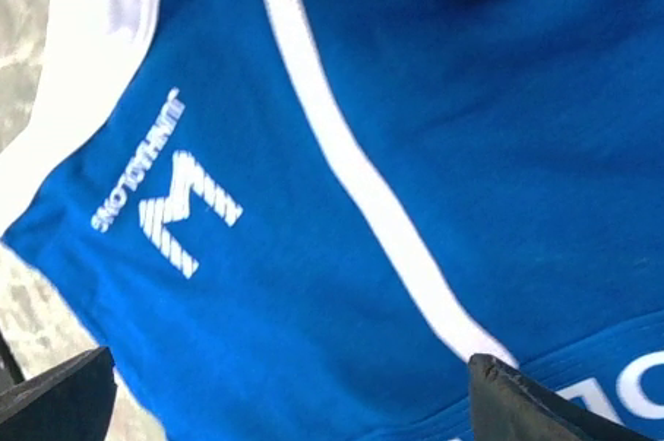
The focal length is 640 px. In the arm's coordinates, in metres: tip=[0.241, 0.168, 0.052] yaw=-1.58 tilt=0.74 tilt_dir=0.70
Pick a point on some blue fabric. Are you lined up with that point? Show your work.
Blue fabric: pixel (628, 102)
Where the gripper would land if lowered vertically: (355, 319)
Offset right in the image ~ 0.061 m
Offset up in the image ~ 0.061 m
Image right, in the arm's axes = (cos(yaw), sin(yaw)) = (cos(-1.58), sin(-1.58)) = (-0.009, -1.000)
Image up, in the arm's axes = (-sin(yaw), cos(yaw)) = (1.000, -0.009)
Move = offset right * image right + offset up * image up = 0.061 * (-0.009, -1.000) + 0.061 * (1.000, -0.009) = (0.060, -0.062) m
Target = tip + move = (0.241, 0.168) + (0.060, -0.062) = (0.301, 0.106) m
Length of the move = sqrt(0.060**2 + (-0.062)**2) = 0.086 m
Lined up (within 0.02 m)? 0.086 >= 0.02, so no
